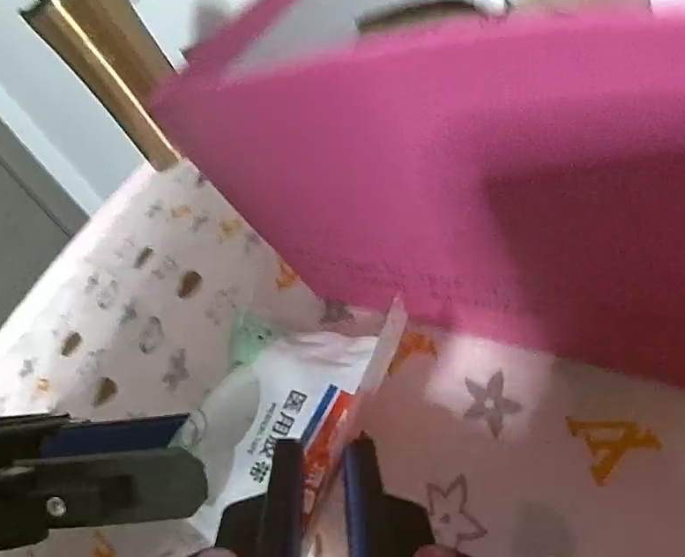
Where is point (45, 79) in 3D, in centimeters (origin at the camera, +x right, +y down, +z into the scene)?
(-60.1, -42.1, 94.2)

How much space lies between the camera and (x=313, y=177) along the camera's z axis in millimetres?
144

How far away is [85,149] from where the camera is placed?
1.122m

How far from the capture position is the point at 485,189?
0.109m

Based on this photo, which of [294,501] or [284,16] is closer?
[294,501]

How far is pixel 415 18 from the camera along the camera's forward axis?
19.8 centimetres

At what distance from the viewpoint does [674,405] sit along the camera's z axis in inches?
4.74

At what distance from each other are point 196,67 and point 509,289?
12.7 cm

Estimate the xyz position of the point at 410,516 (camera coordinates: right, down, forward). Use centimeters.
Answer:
(1.3, 4.3, 9.1)

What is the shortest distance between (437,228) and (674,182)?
63 millimetres

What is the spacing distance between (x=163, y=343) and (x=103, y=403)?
1.74 inches

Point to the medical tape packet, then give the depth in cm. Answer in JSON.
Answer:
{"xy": [335, 420], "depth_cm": 12.4}

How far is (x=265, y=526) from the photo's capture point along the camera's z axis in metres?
0.085

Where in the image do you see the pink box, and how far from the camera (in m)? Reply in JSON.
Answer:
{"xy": [652, 209], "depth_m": 0.085}

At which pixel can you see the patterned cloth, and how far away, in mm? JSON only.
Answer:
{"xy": [520, 473], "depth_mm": 131}

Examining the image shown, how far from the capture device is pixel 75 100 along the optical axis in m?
0.949

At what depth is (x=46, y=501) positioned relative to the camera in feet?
0.347

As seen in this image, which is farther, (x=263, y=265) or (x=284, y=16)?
(x=263, y=265)

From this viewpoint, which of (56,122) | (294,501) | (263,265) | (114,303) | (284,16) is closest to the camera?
(294,501)

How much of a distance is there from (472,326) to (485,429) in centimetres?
3.4
